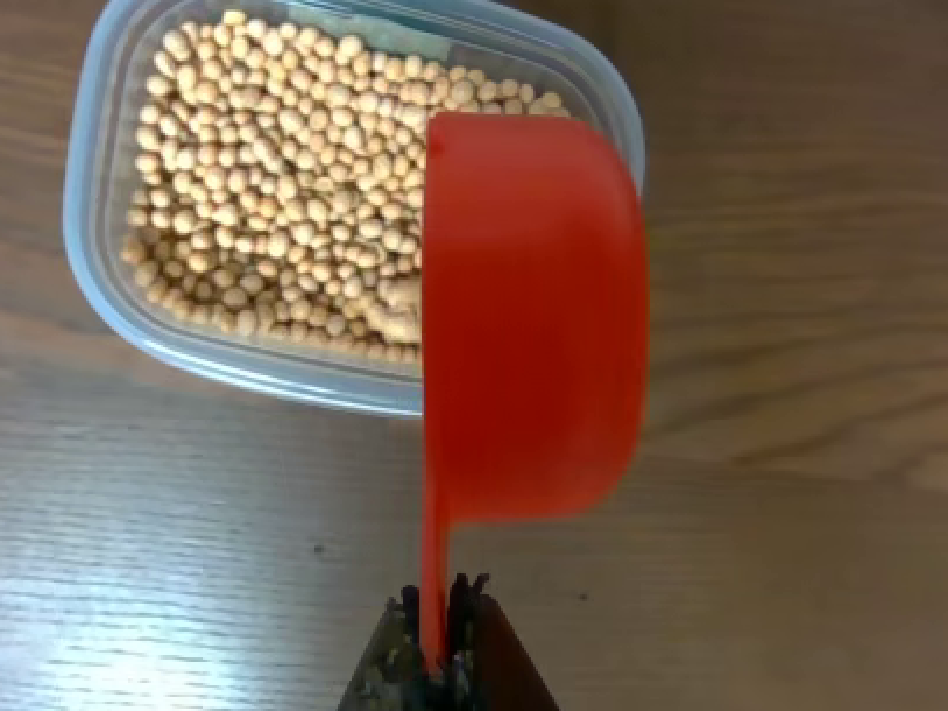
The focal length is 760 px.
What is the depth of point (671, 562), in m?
0.317
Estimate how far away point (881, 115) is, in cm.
30.3
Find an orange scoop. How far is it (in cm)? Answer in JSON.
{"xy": [532, 227], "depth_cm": 9.2}
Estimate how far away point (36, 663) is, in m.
0.293
